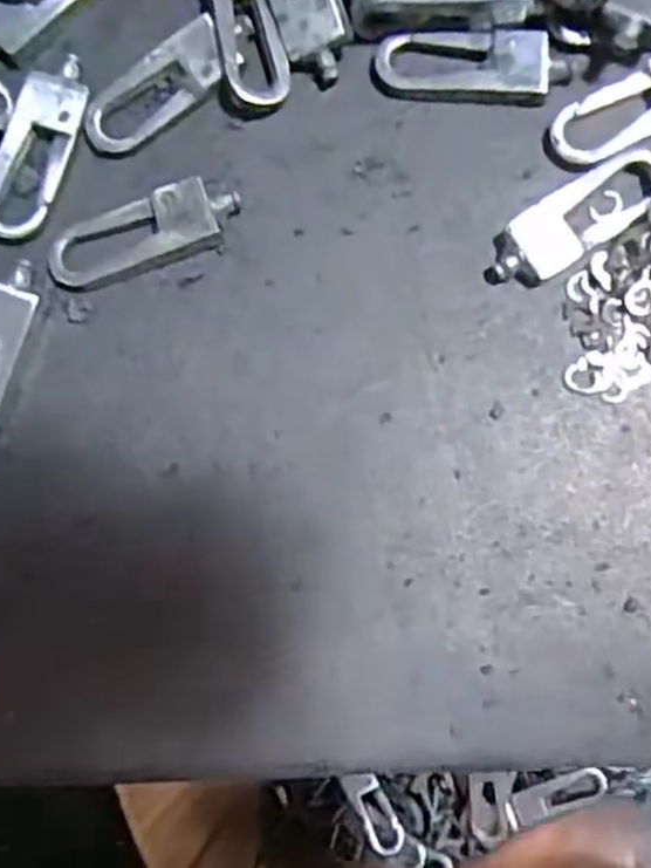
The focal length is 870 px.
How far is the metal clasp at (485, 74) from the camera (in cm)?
19.6
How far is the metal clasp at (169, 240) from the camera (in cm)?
19.3
